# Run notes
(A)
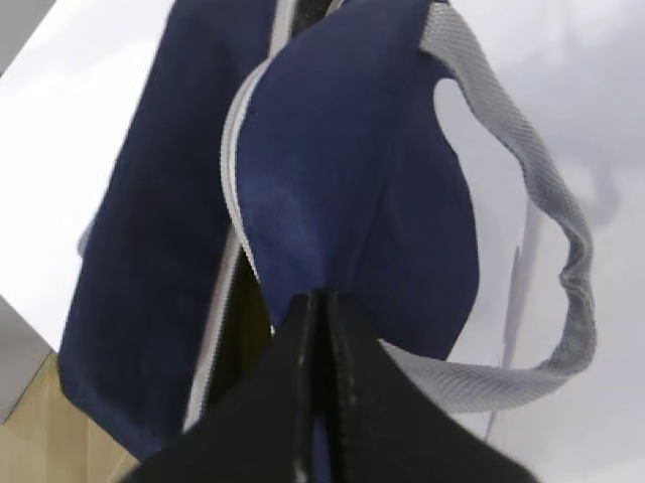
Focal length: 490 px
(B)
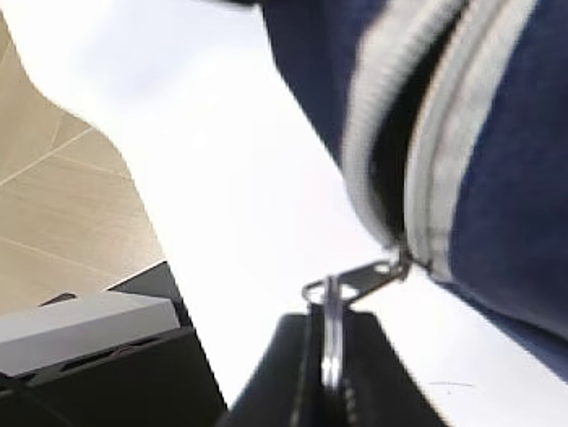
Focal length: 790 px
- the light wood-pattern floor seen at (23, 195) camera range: 1.284 m
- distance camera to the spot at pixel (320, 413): 0.096 m
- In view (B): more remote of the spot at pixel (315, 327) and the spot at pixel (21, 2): the spot at pixel (21, 2)
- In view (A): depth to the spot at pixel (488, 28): 0.413 m
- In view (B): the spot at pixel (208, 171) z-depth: 0.318 m
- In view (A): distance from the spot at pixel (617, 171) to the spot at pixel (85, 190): 0.474 m
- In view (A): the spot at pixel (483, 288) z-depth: 0.349 m
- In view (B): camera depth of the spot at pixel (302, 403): 0.090 m
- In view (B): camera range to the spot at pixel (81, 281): 1.217 m
